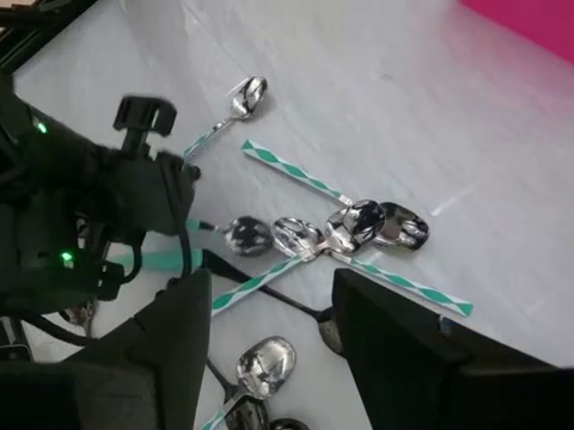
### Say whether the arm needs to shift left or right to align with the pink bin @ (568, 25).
Right.

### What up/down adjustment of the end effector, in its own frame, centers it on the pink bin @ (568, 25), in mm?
Up by 92 mm.

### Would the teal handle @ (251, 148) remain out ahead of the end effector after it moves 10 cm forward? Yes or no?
Yes.

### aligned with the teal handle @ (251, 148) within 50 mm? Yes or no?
Yes.

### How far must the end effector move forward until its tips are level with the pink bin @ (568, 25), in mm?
~252 mm.

